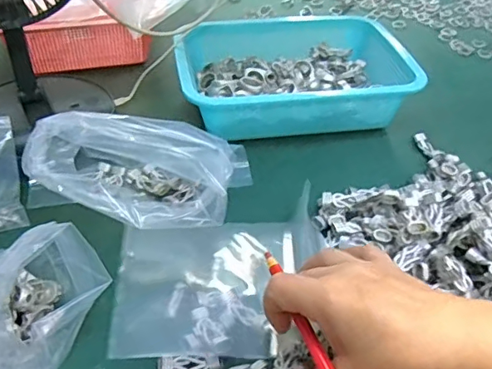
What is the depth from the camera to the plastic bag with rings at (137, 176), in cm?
45.9
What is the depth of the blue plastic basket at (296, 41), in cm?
62.7
